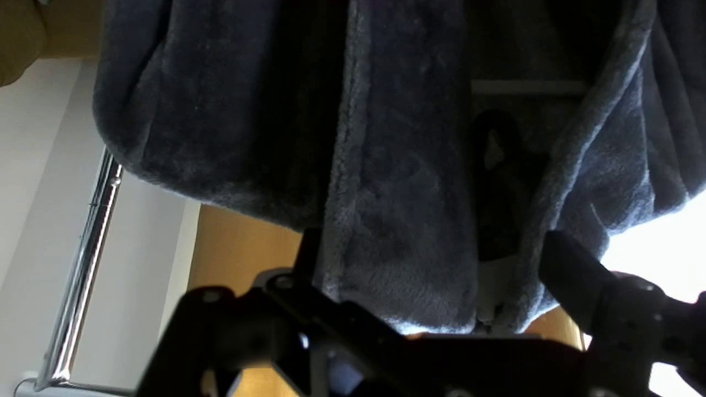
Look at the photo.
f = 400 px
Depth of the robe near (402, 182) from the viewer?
20.6 cm
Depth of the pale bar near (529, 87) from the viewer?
28.2 cm
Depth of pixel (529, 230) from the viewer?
20.4 cm
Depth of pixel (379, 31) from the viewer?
22.6 cm
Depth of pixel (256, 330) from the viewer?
11.2 cm
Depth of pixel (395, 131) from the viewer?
21.1 cm
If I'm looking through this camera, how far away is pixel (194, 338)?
9.1 cm
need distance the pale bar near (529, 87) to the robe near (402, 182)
14.2 cm
